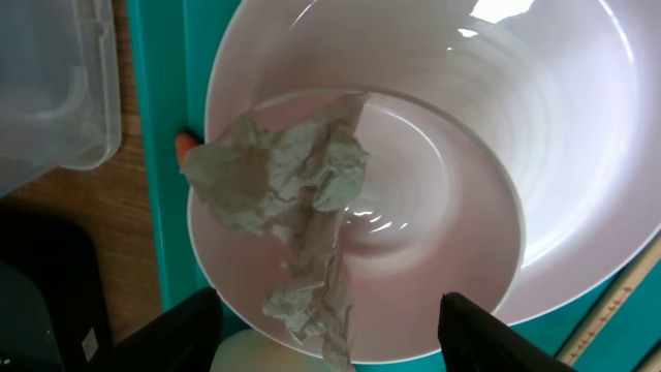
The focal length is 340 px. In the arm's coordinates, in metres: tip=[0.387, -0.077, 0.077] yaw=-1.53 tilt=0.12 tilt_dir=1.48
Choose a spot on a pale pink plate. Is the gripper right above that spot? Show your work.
Pale pink plate: at (558, 155)
Going straight down, the gripper lands at: (343, 219)
Offset right in the image ≈ 0.088 m
Offset up in the image ≈ 0.024 m
Image right, in the arm's axes = (cos(yaw), sin(yaw)) = (cos(-1.53), sin(-1.53)) = (0.041, -0.999)
Image up, in the arm's axes = (-sin(yaw), cos(yaw)) = (0.999, 0.041)
Move = offset right × image right + offset up × image up = 0.088 × (0.041, -0.999) + 0.024 × (0.999, 0.041) = (0.028, -0.087) m
Target = tip + move = (0.387, -0.077) + (0.028, -0.087) = (0.415, -0.164) m
Length of the move = √(0.028² + (-0.087)²) = 0.091 m
Lined up (within 0.02 m)? 0.091 ≥ 0.02, so no
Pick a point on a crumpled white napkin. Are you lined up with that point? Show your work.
Crumpled white napkin: at (284, 186)
Going straight down, the gripper lands at: (343, 219)
Offset right in the image ≈ -0.019 m
Offset up in the image ≈ 0.022 m
Image right, in the arm's axes = (cos(yaw), sin(yaw)) = (cos(-1.53), sin(-1.53)) = (0.041, -0.999)
Image up, in the arm's axes = (-sin(yaw), cos(yaw)) = (0.999, 0.041)
Move = offset right × image right + offset up × image up = -0.019 × (0.041, -0.999) + 0.022 × (0.999, 0.041) = (0.021, 0.020) m
Target = tip + move = (0.387, -0.077) + (0.021, 0.020) = (0.408, -0.057) m
Length of the move = √(0.021² + 0.020²) = 0.029 m
Lined up (within 0.02 m)? 0.029 ≥ 0.02, so no
